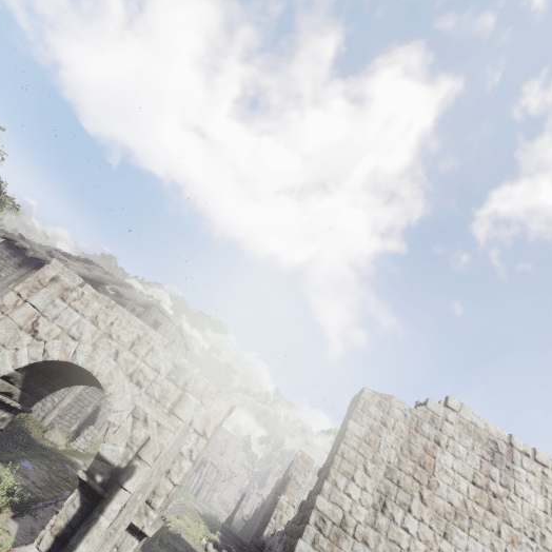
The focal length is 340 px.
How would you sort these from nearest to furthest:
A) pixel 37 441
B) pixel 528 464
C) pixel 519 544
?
1. pixel 519 544
2. pixel 528 464
3. pixel 37 441

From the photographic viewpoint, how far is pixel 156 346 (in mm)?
10265

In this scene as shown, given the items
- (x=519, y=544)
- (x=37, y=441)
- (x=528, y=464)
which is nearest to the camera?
(x=519, y=544)

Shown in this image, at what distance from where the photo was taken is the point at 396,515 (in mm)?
9267

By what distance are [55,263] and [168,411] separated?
6.25 meters

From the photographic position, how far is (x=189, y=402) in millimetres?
9391

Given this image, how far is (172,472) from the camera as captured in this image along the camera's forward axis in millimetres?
8701

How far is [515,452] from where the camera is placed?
10.6 metres

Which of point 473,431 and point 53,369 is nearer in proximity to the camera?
point 53,369

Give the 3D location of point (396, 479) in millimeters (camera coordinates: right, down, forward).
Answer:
(3377, 5736, 9729)

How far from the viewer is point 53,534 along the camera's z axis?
7.66m

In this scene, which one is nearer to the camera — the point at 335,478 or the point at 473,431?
the point at 335,478

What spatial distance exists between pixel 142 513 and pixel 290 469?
1673 cm

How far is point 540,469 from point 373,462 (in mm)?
5240

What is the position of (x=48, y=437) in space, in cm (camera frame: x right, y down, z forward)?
(-1126, 800, 1668)

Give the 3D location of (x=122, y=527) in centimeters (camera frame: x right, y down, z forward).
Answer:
(-287, 469, 637)

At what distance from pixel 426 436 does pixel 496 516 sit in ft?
8.03

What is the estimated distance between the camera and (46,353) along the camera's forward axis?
946cm

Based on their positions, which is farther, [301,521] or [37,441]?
[37,441]

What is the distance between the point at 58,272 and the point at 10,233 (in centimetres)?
1195

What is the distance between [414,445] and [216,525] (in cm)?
2317

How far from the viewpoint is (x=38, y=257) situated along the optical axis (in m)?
18.2

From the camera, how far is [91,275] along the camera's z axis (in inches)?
777
